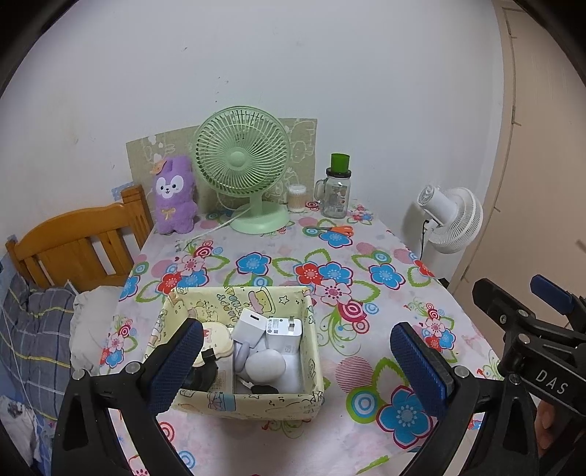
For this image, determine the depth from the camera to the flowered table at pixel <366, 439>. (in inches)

I'd say 8.1 inches.

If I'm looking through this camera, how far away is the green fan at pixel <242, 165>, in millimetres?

The camera is 437 millimetres from the green fan at pixel <242, 165>.

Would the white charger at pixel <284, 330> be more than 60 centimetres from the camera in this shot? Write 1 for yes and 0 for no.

0

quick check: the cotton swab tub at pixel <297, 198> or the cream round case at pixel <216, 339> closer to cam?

Should be the cream round case.

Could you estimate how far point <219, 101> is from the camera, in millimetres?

Depth: 508 millimetres.

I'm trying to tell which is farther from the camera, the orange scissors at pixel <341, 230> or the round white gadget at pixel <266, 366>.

The orange scissors is the more distant one.

